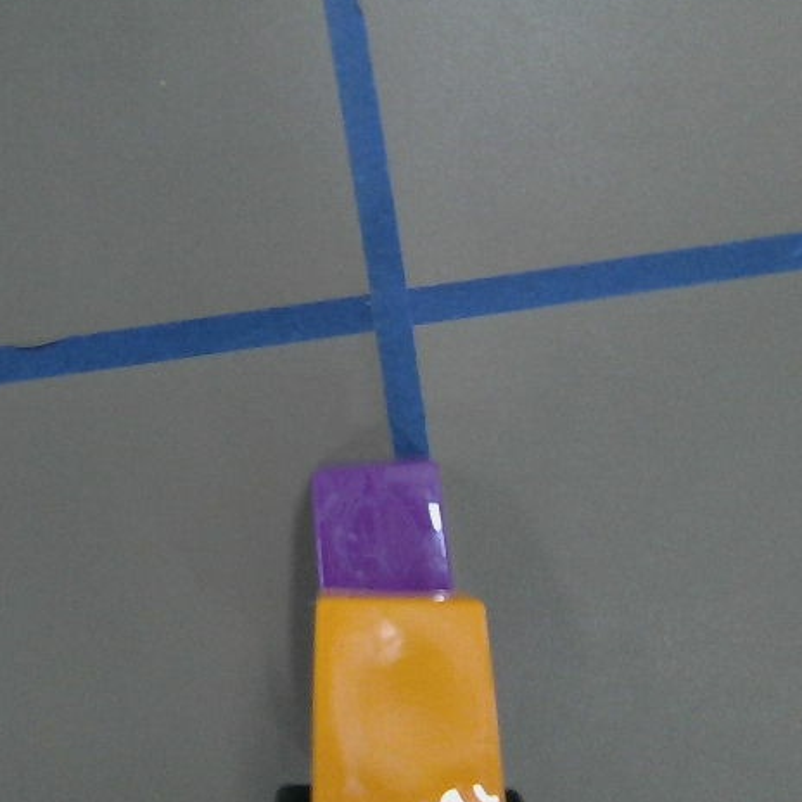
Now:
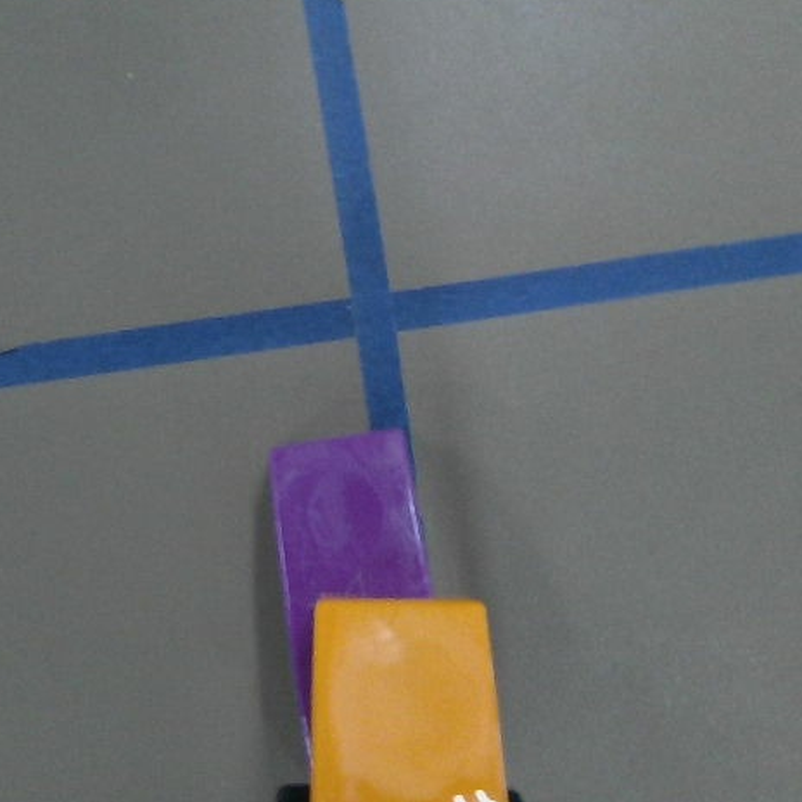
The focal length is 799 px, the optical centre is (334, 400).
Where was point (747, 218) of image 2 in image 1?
[739, 220]
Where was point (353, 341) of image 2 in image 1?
[372, 334]
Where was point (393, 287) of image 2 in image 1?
[409, 284]
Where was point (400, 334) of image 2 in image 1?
[416, 328]
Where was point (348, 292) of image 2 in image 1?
[367, 289]
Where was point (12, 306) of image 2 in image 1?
[53, 302]
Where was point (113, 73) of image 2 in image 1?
[145, 80]
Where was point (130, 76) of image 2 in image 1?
[162, 84]
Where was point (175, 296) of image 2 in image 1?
[206, 292]
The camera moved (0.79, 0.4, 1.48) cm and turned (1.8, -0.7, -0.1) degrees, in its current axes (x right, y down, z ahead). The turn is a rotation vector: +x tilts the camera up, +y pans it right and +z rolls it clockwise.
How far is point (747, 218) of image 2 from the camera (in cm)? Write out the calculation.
In image 1: (739, 220)
Lens distortion: small
With the camera's turn undone = (739, 220) rotated by (-1.8, 0.7, 0.1) degrees = (749, 246)
Disparity in y = 246 - 218 = 28 px
Pixels from centre = 246 - 400 = -154 px
Depth = (focal length × move down - pixels from centre × move ahead) / disparity = (799 × 0.4 - (-154) × 1.48) / 28 = (319.6 - (-227.92)) / 28 = 547.52 / 28 = 19.6 cm
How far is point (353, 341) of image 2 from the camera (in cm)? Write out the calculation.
In image 1: (372, 334)
Lens distortion: small
With the camera's turn undone = (372, 334) rotated by (-1.8, 0.7, 0.1) degrees = (382, 359)
Disparity in x = 382 - 353 = 29 px
Pixels from centre = 382 - 334 = 48 px
Depth = (focal length × move right - pixels from centre × move ahead) / disparity = (799 × 0.79 - 48 × 1.48) / 29 = (631.21 - 71.04) / 29 = 560.17 / 29 = 19.3 cm
